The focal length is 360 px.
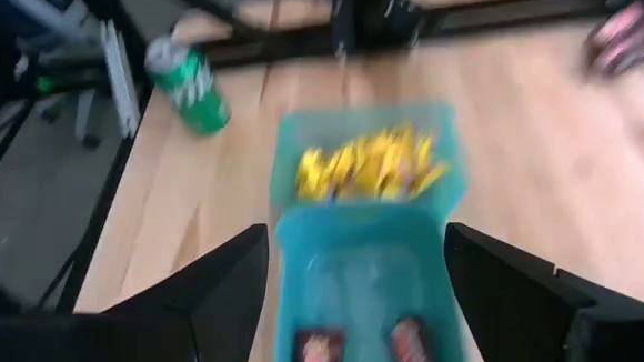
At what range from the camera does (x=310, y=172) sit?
40.2 cm

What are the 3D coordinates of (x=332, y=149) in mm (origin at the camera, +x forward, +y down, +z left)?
(431, -38, -13)

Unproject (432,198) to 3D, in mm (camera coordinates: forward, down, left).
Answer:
(364, 17, -112)

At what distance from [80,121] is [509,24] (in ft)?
6.274

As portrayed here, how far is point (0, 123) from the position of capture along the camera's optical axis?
1973 millimetres

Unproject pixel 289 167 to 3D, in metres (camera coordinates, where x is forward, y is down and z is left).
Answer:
(0.405, -0.016, 0.036)

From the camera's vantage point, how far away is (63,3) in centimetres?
143.2

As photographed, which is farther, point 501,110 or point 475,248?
point 501,110

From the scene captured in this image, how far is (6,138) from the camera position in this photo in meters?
1.909

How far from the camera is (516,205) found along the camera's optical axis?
373 millimetres

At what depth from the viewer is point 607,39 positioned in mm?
448

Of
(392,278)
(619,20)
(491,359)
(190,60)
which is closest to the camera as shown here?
(491,359)

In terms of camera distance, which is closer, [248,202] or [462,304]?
[462,304]

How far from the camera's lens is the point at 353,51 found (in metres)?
0.538

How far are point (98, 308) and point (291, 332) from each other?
228 mm

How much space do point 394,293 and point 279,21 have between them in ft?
1.638

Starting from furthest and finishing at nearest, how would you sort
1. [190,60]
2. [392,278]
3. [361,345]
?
[190,60]
[392,278]
[361,345]

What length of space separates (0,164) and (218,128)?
197.1 cm

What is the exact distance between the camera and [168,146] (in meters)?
0.503

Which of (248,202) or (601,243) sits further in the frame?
(248,202)

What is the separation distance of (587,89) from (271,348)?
18.76 inches

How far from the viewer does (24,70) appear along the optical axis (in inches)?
24.01

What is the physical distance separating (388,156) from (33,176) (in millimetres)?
2004
